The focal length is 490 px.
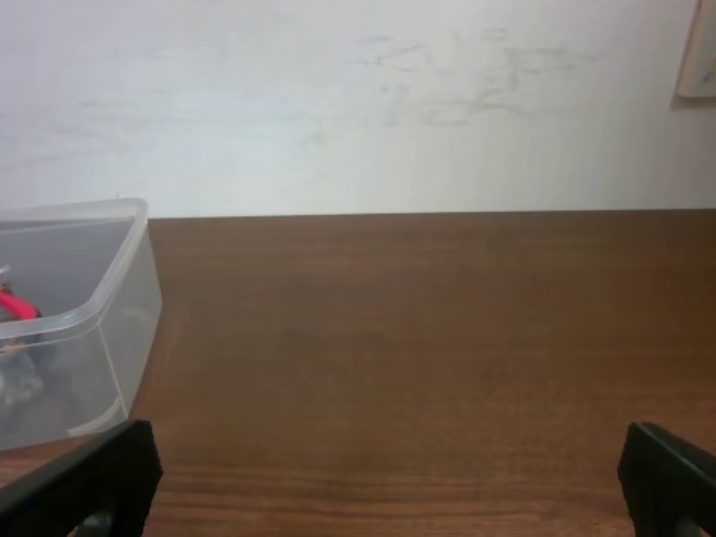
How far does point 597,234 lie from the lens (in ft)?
1.791

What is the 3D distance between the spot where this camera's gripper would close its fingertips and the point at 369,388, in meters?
0.261

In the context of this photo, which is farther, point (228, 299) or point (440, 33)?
point (440, 33)

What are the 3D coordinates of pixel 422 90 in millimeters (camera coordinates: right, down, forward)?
(75, -204, 549)

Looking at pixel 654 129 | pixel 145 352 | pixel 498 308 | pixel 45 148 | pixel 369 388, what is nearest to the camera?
pixel 369 388

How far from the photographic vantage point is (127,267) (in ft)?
1.112

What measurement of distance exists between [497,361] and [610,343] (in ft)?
0.318

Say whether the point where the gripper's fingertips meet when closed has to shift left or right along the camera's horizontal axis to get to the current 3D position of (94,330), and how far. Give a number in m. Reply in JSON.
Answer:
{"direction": "left", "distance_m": 0.165}

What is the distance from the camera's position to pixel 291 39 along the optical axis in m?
0.535

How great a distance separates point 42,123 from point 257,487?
552mm

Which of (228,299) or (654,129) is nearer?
(228,299)

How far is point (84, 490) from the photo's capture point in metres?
0.076

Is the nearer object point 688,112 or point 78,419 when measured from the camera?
point 78,419

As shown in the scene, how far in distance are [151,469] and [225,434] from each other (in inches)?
9.45

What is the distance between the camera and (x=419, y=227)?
585 millimetres

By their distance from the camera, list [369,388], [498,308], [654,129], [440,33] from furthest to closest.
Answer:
[654,129]
[440,33]
[498,308]
[369,388]

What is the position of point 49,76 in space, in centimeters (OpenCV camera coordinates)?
(-35.9, -22.4, 58.0)

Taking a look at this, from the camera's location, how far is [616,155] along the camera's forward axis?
571mm

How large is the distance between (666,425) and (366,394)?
200 millimetres

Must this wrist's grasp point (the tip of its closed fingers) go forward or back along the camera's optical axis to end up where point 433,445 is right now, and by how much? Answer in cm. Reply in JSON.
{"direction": "forward", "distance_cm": 20.8}

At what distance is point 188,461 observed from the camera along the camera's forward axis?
0.304m

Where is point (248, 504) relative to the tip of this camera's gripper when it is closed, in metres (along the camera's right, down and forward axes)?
(-0.066, 0.099, 0.181)

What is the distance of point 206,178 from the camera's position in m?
0.627

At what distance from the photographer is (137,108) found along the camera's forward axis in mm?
590

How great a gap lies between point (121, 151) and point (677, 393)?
641 millimetres

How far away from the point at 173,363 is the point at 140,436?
1.044ft

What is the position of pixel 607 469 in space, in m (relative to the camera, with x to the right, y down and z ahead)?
(0.149, 0.120, 0.279)
